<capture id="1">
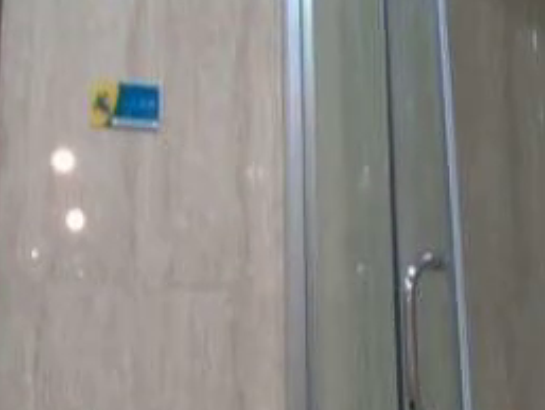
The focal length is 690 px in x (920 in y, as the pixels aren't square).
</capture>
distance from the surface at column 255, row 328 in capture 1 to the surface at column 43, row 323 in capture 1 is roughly 34.4 cm
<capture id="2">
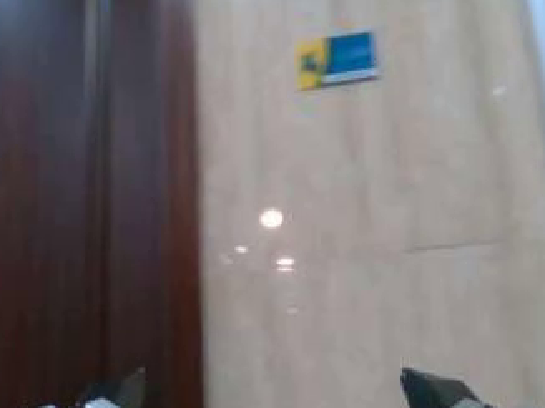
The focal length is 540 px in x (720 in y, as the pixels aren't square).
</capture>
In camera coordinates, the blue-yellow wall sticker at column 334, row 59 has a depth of 82.1 cm.
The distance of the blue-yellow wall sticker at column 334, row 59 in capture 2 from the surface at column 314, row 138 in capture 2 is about 10.3 cm.
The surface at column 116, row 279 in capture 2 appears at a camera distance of 84.8 cm.
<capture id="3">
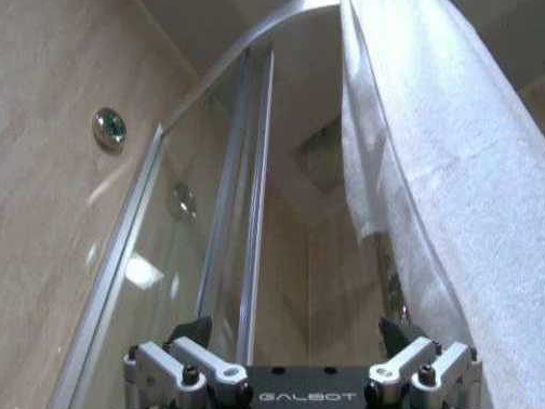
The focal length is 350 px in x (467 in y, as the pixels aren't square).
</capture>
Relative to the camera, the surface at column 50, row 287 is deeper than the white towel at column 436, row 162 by 25.9 cm.
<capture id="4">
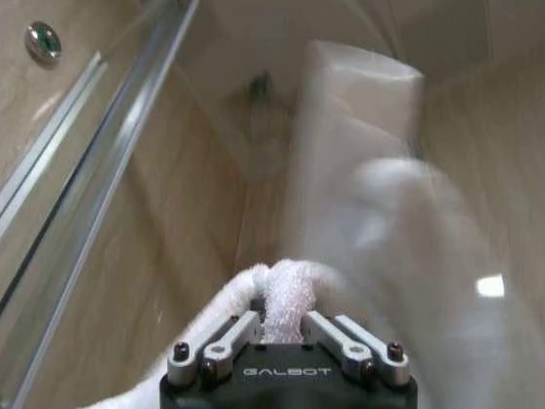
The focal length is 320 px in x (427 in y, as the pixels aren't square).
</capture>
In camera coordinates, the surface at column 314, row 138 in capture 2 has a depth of 79.1 cm.
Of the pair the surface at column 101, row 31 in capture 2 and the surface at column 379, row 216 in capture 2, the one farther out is the surface at column 101, row 31 in capture 2.
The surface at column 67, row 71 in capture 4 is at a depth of 96.8 cm.
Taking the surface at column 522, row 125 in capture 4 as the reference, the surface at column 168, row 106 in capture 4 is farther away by 23.1 cm.
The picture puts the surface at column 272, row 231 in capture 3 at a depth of 148.6 cm.
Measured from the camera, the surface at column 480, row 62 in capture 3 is 58.2 cm away.
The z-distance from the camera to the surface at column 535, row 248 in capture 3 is 34.8 cm.
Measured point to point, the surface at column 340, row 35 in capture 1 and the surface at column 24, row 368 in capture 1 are 65.4 cm apart.
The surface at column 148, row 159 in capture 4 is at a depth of 118.8 cm.
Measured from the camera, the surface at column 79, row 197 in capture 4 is 48.6 cm away.
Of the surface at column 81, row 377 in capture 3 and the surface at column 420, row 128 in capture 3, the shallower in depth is the surface at column 420, row 128 in capture 3.
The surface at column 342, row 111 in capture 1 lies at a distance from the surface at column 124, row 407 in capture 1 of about 49.6 cm.
